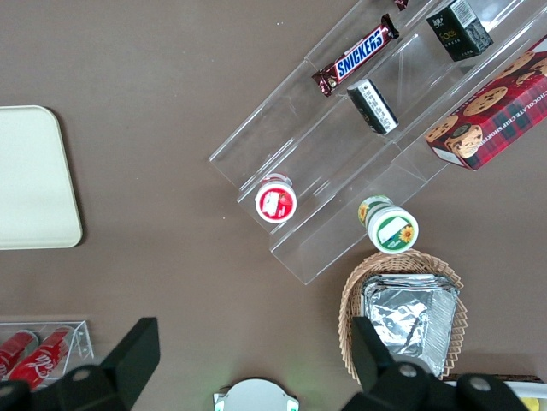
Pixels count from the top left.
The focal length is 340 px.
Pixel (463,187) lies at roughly 0.599 meters from the camera.
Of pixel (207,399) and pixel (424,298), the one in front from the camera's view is pixel (424,298).
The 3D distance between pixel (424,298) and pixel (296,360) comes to 0.292 meters.
